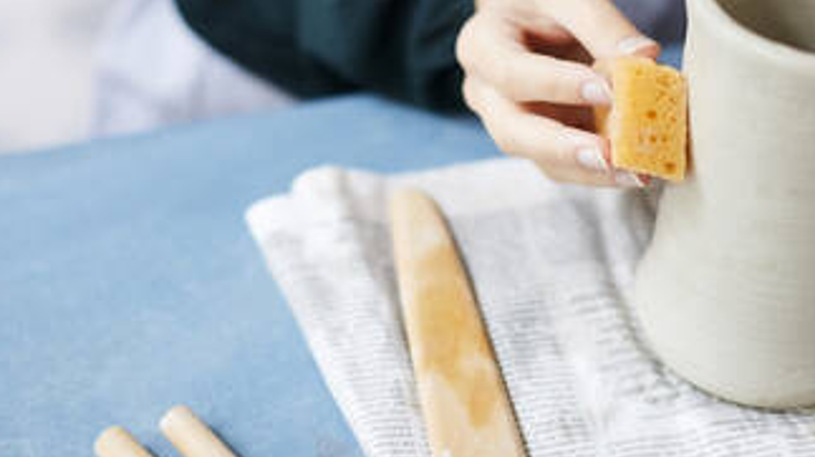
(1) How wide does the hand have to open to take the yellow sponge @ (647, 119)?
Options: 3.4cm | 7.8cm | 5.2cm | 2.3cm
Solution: 3.4cm
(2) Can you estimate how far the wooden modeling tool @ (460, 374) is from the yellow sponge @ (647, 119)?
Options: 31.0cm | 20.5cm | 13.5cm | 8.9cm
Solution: 13.5cm
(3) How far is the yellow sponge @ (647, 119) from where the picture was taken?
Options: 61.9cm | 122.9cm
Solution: 61.9cm
